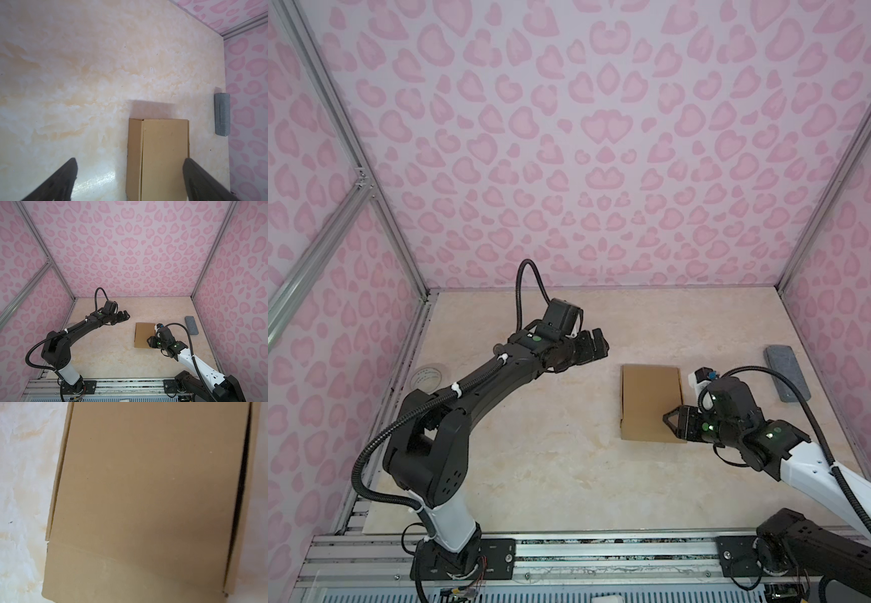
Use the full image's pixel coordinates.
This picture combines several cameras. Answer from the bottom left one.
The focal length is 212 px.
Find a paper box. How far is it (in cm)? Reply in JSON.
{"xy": [154, 470], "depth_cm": 14.9}
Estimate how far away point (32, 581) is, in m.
0.27
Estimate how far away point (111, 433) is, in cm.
17.1
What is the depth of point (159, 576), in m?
0.14
